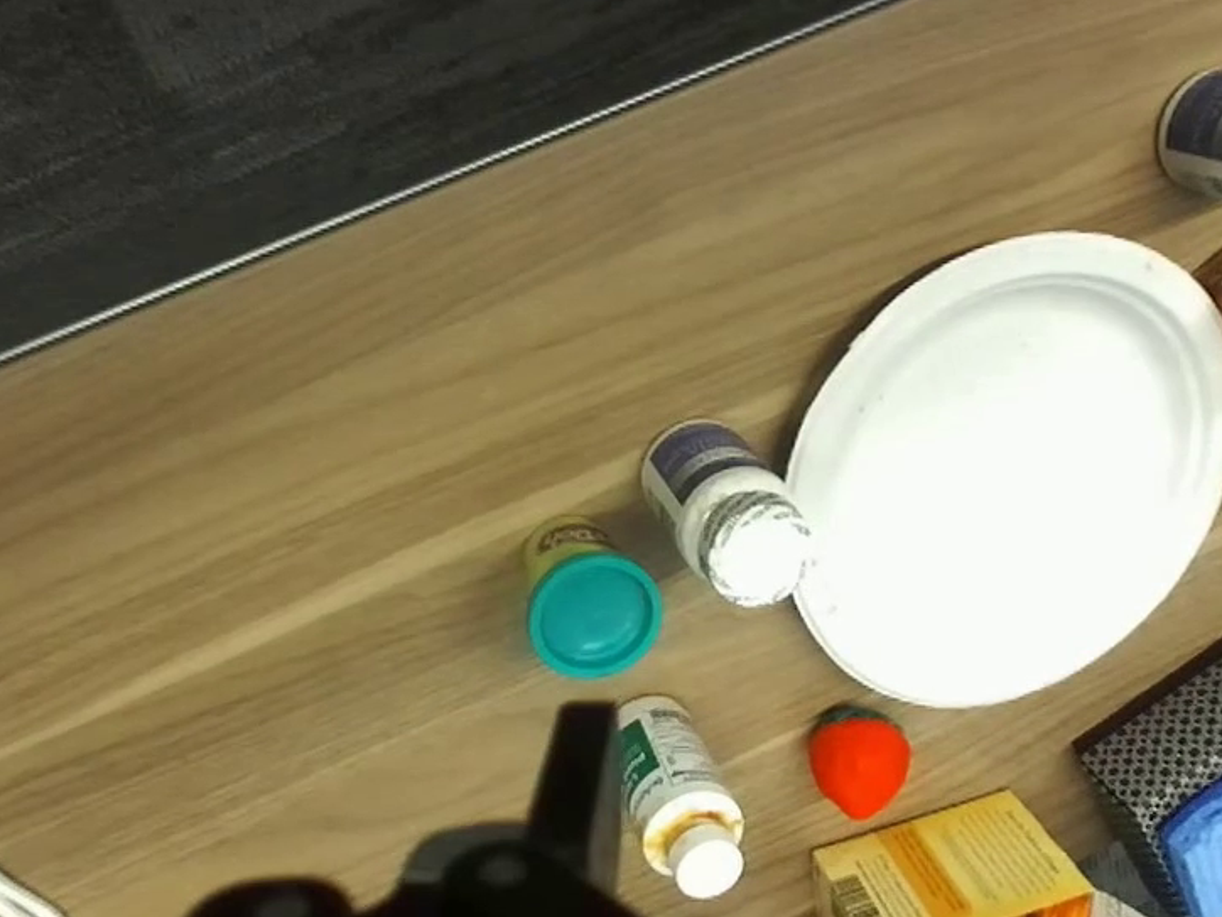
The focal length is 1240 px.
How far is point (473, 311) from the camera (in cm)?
45.0
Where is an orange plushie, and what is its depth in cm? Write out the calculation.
Pixel: (859, 760)
Endpoints: (814, 723), (898, 791)
Apparent size = sqrt((898 - 814)^2 + (791 - 723)^2) = 108 px
Actual size ≈ 4.8 cm
Distance = focal length * actual size / apparent size = 1240 * 4.8 / 108 = 55.1 cm
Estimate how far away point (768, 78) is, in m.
0.446
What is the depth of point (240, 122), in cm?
126.6
